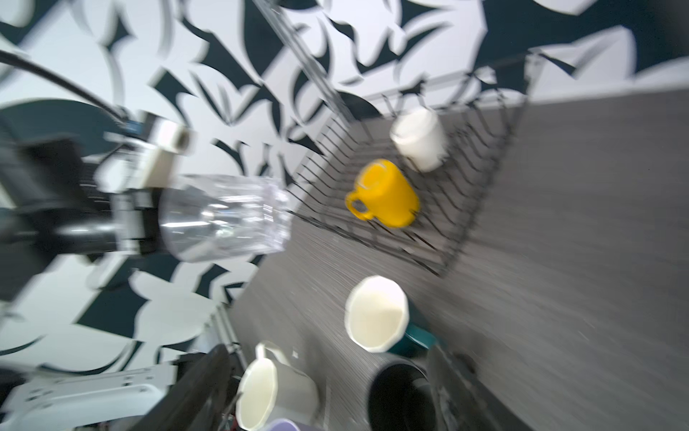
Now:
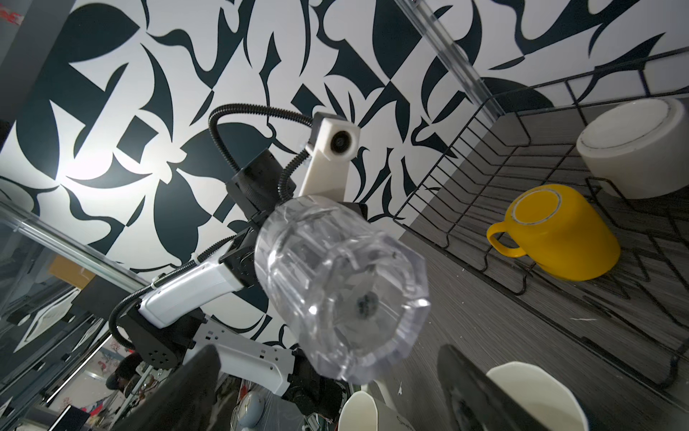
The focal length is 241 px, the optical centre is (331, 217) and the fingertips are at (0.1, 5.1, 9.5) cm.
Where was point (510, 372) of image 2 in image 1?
[366, 288]
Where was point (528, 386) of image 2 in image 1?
[377, 299]
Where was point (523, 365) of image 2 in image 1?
[375, 279]
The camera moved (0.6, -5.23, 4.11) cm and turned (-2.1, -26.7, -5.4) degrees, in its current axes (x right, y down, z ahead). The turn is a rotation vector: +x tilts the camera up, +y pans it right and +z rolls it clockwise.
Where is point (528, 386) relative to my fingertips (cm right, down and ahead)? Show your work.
In image 1: (377, 299)
Lens distortion: small
With the camera's turn undone = (377, 299) rotated by (2.1, 26.7, 5.4) degrees = (504, 317)
Shift in y = 317 - 386 = -69 px
Pixels from centre = 317 - 217 = 100 px
Depth = (focal length * move down - pixels from centre * move ahead) / shift = (241 * (-5.23) - 100 * 4.11) / (-69) = (-1260.43 - 411) / (-69) = -1671.43 / (-69) = 24.2 cm
Right of the camera ≈ 19.8 cm
Down from the camera ≈ 15.9 cm
Offset = (right, down, depth) - fingertips = (19.8, 15.9, 24.2) - (0.1, 5.1, 9.5) = (19.7, 10.8, 14.7) cm
Between the fingers? no
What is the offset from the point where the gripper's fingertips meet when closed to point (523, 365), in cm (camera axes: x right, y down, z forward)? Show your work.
In image 1: (375, 279)
Lens distortion: small
With the camera's turn undone = (375, 279) rotated by (2.1, 26.7, 5.4) degrees = (504, 293)
Shift in y = 293 - 365 = -72 px
Pixels from centre = 293 - 217 = 76 px
Depth = (focal length * move down - pixels from centre * move ahead) / shift = (241 * (-5.23) - 76 * 4.11) / (-72) = (-1260.43 - 312.36) / (-72) = -1572.79 / (-72) = 21.8 cm
Right of the camera ≈ 17.4 cm
Down from the camera ≈ 12.5 cm
Offset = (right, down, depth) - fingertips = (17.4, 12.5, 21.8) - (0.1, 5.1, 9.5) = (17.3, 7.4, 12.3) cm
Between the fingers? no
